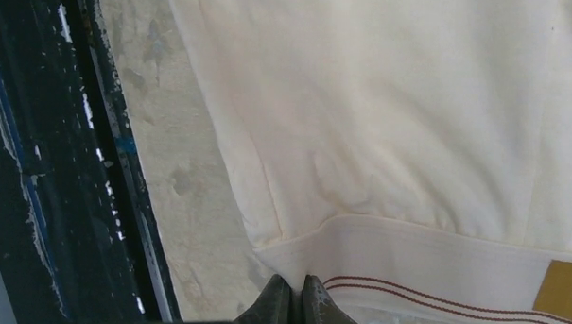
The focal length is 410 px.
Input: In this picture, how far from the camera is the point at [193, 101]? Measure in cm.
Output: about 20.3 cm
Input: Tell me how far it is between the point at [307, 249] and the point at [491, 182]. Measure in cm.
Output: about 8.5 cm
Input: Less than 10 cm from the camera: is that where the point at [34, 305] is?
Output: no
